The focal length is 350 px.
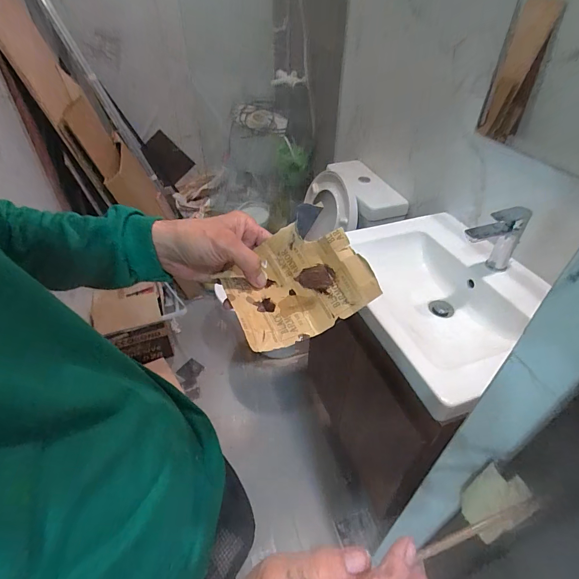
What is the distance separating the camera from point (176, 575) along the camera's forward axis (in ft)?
1.142

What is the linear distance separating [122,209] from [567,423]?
0.407 meters

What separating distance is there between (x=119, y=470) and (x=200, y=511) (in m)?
0.147

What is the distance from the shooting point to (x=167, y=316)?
1.481m

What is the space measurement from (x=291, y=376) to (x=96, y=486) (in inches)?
50.88

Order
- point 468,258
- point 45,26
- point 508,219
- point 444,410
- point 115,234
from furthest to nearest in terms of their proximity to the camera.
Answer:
point 45,26
point 468,258
point 508,219
point 444,410
point 115,234

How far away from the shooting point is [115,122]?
6.090ft

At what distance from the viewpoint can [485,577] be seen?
0.348m

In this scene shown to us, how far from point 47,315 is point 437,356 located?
2.389ft

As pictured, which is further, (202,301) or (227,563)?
(202,301)

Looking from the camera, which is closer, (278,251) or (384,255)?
(278,251)

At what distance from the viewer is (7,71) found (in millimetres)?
1092

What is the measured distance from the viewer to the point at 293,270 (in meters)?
0.358

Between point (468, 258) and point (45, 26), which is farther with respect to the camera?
point (45, 26)

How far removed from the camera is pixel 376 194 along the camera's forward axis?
1.279 metres

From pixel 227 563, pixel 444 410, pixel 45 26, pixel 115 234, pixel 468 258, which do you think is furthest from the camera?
pixel 45 26

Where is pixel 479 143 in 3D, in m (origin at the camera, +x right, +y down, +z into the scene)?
(0.514, -0.395, 0.944)

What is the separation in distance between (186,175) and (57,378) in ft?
7.228

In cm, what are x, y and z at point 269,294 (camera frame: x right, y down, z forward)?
(-2.0, 0.5, 35.5)

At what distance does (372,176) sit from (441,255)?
0.529 metres

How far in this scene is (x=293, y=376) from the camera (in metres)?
1.528

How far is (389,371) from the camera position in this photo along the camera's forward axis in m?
0.828

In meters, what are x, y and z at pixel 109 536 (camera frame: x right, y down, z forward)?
(-0.139, 0.191, 0.276)
